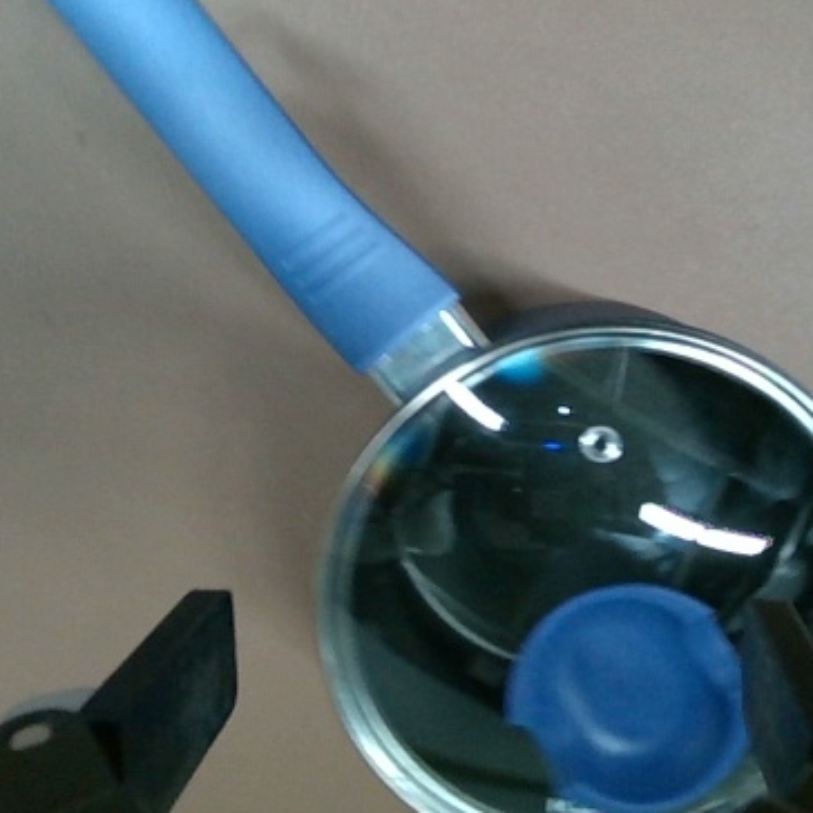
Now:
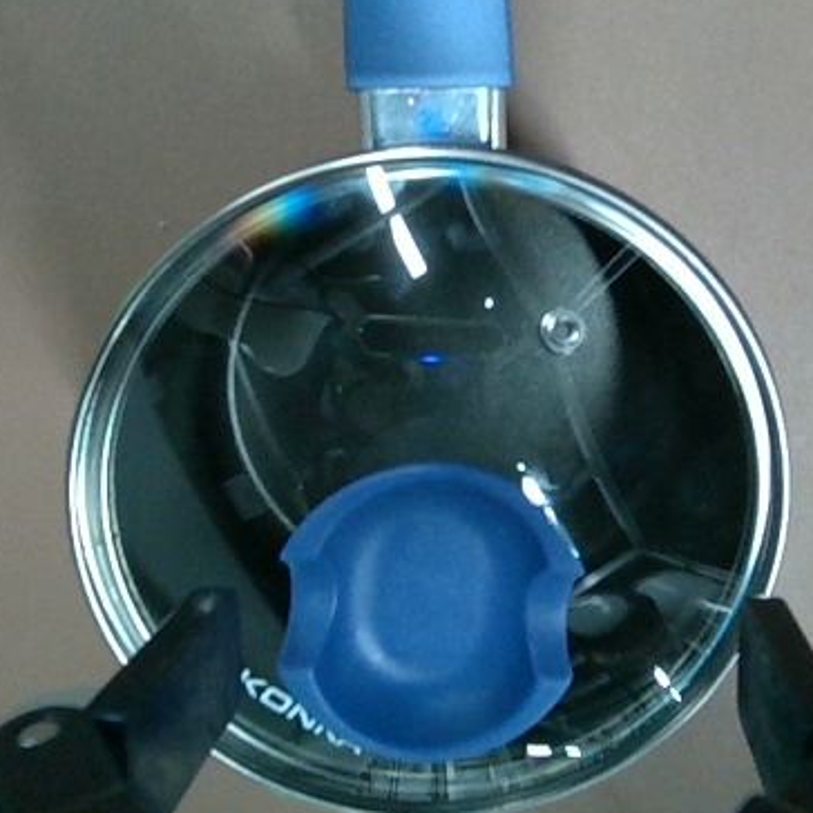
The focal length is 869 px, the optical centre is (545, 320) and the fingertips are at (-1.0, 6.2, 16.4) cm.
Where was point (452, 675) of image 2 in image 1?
[677, 725]
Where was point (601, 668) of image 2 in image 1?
out of view
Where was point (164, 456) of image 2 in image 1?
[413, 676]
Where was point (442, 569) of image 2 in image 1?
[621, 661]
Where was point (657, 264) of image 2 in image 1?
[643, 347]
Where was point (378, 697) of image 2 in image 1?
[637, 771]
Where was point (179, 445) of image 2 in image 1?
[418, 659]
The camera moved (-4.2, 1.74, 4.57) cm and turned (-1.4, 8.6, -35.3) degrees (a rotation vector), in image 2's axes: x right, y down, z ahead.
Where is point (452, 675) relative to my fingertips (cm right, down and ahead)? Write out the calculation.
Match in image 1: (677, 725)
Lens distortion: small
With the camera's turn undone = (677, 725) rotated by (1.4, -8.6, 35.3) degrees = (302, 667)
Parallax in x = 302 - 452 = -150 px
Pixels from centre = 302 - 545 = -243 px
Depth = (focal length * move right - pixels from centre * move ahead) / parallax = (869 * (-4.2) - (-243) * 4.57) / (-150) = (-3649.8 - (-1110.51)) / (-150) = -2539.29 / (-150) = 16.9 cm
Right of the camera = (x - centre x) * depth / focal length = (452 - 545) * 16.9 / 869 = -1.8 cm
Down from the camera = (y - centre y) * depth / focal length = (675 - 320) * 16.9 / 869 = 6.9 cm
Offset = (right, down, depth) - fingertips = (-1.8, 6.9, 16.9) - (-1.0, 6.2, 16.4) = (-0.8, 0.7, 0.5) cm
Between the fingers? yes
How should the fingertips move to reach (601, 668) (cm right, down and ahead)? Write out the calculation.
Match in image 1: out of view, so can't triangulate
Depth ≈ 22.7 cm
Right of the camera = (x - centre x) * depth / focal length = (601 - 545) * 22.7 / 869 = 1.5 cm
Down from the camera = (y - centre y) * depth / focal length = (668 - 320) * 22.7 / 869 = 9.1 cm
Offset = (right, down, depth) - fingertips = (1.5, 9.1, 22.7) - (-1.0, 6.2, 16.4) = (2.5, 2.9, 6.3) cm
Between the fingers? no
